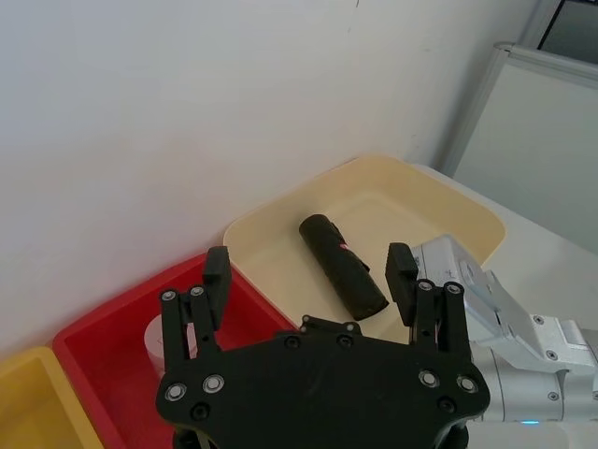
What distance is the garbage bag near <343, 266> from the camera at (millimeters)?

Somewhere near 487mm.

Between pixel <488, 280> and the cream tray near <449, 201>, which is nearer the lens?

Pixel <488, 280> is nearer the lens.

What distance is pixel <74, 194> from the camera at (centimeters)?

Maybe 29.1cm.

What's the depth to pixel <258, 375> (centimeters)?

Pixel <258, 375> sits about 10.4cm away.

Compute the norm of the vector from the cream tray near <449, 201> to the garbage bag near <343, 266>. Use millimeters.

About 208mm apart.

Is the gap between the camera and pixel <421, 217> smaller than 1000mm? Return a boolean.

true

